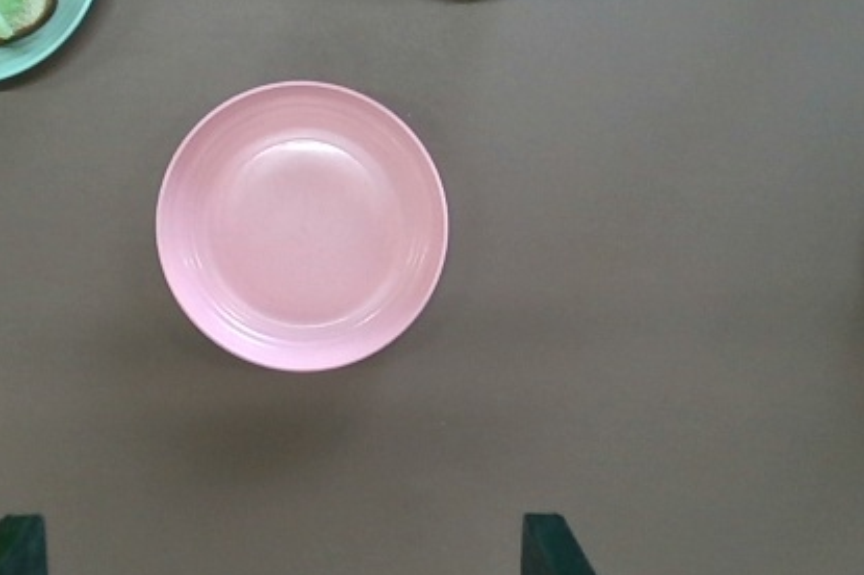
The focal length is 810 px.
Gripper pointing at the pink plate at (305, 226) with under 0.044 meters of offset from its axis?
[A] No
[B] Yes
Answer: [B]
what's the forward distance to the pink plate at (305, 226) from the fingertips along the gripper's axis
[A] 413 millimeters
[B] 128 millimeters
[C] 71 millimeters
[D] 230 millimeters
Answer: [A]
